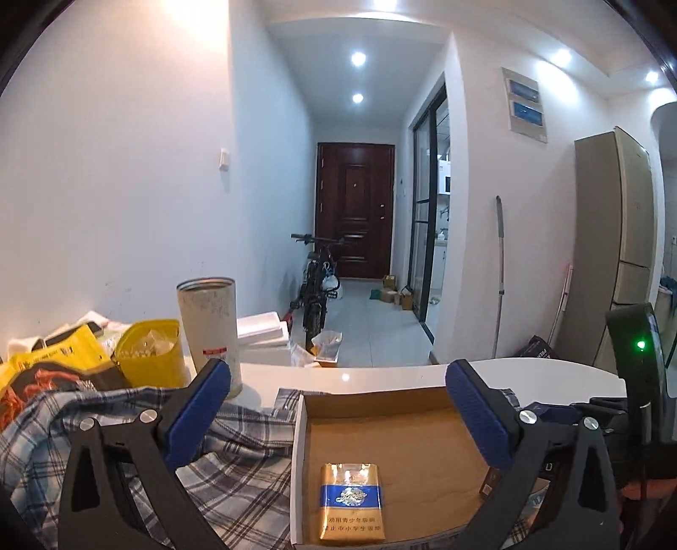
Q: Verify: the surface at (498, 352) has smaller depth from the camera than the surface at (402, 127). (Y/N)
A: Y
Q: Verify: the surface at (368, 433) has smaller depth from the camera than the surface at (329, 163). (Y/N)
A: Y
Q: Verify: the surface at (499, 190) has smaller depth from the camera than the surface at (441, 369). (Y/N)
A: N
